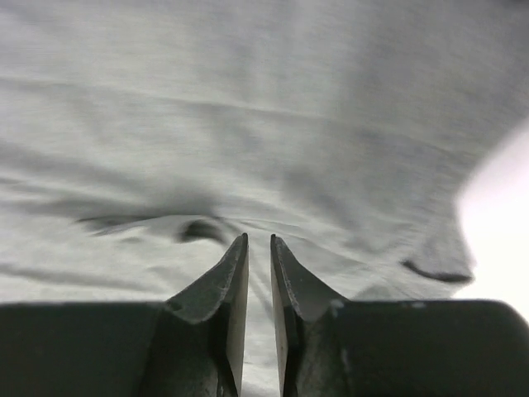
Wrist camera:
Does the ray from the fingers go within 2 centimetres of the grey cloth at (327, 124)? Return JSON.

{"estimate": false}

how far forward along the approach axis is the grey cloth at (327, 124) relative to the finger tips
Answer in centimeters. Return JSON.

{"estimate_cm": 5.6}

